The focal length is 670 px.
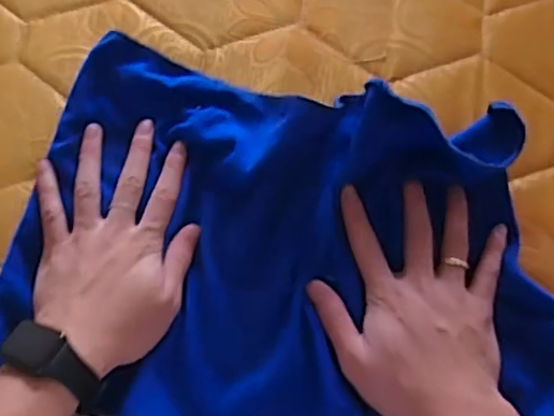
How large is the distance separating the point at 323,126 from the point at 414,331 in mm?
158

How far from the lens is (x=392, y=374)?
0.47 m

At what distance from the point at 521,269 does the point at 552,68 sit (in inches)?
6.88

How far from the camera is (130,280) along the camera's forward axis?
0.46 m

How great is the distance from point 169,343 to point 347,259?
0.14 meters

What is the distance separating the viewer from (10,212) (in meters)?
0.49

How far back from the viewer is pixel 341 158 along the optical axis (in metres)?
0.52

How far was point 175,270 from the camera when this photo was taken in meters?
0.49

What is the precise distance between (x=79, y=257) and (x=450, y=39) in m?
0.35

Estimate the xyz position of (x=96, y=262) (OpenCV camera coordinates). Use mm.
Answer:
(-129, 39, 467)

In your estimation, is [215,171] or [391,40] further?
[391,40]

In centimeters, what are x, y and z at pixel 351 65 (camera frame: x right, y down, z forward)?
(6.0, -11.8, 55.4)

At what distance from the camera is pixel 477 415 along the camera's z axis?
44.8cm

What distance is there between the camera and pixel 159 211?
49.6cm

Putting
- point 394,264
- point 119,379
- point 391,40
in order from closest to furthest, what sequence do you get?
point 119,379 < point 394,264 < point 391,40

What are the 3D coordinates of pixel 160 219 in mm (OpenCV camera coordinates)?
(-88, 9, 494)

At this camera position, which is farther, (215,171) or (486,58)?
(486,58)

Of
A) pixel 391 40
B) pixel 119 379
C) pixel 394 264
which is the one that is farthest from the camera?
pixel 391 40

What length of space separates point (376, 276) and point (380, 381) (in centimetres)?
7.2

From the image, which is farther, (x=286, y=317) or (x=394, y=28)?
(x=394, y=28)

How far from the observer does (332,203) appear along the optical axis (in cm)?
51.4

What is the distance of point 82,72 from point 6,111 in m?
0.07

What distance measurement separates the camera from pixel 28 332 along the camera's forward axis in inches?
16.85
